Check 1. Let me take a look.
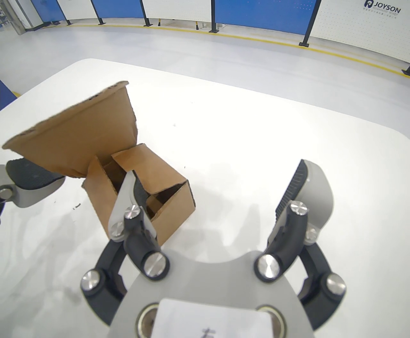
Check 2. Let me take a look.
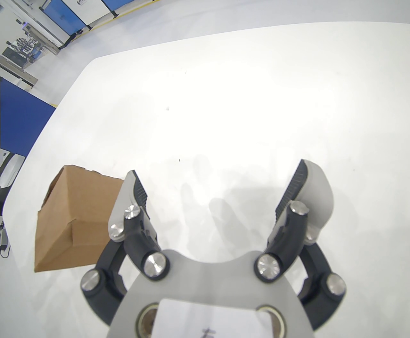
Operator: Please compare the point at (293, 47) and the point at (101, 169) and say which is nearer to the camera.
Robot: the point at (293, 47)
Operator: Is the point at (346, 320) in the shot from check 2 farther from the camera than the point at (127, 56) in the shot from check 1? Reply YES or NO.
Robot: NO
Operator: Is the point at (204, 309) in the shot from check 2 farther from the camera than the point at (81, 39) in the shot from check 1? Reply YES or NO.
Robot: NO
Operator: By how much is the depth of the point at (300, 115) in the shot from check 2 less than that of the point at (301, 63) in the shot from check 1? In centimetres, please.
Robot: 176.5 cm
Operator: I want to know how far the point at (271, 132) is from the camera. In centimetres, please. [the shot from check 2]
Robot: approx. 18.1 cm
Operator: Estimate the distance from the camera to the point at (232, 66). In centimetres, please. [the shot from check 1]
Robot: approx. 191.2 cm
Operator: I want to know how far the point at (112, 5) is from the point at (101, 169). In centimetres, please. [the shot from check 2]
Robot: approx. 514.3 cm
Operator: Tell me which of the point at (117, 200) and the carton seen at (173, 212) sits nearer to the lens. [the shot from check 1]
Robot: the point at (117, 200)
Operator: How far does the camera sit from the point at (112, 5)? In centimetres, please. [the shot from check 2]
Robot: approx. 315.8 cm
